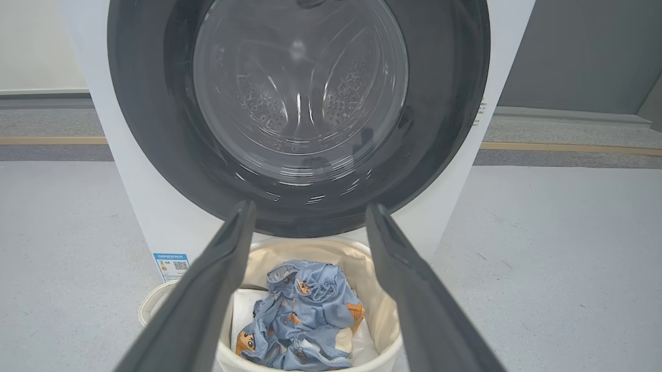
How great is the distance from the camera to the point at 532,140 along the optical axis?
1.277 meters

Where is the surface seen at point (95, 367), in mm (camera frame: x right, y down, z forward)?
(-451, 350, 500)

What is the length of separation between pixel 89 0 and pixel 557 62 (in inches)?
72.62

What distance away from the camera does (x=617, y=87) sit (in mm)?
1535

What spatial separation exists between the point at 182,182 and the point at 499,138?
4.338 ft

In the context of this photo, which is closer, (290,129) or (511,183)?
(290,129)

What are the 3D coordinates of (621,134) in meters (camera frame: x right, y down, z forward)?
(1.556, -0.277, 1.462)

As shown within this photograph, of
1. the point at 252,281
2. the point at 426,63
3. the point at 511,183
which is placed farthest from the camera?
the point at 511,183

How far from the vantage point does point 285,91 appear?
1.425 feet

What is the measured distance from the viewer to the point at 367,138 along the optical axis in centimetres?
46.6

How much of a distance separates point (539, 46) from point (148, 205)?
5.668 ft

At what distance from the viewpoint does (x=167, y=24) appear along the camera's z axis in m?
0.331

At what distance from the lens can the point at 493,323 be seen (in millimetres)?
658

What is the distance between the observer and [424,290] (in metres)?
0.071

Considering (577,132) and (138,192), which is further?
(577,132)

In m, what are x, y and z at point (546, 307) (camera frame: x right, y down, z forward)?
(0.539, 0.306, 0.704)

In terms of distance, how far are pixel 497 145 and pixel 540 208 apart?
12.91 inches

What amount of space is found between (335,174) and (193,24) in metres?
0.304

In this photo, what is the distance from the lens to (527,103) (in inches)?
59.46

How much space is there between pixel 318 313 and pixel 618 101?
217.6 cm

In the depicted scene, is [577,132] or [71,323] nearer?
[71,323]

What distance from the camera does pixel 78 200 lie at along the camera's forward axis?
0.909 metres

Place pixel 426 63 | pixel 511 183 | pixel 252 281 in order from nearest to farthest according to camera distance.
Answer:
pixel 426 63
pixel 252 281
pixel 511 183
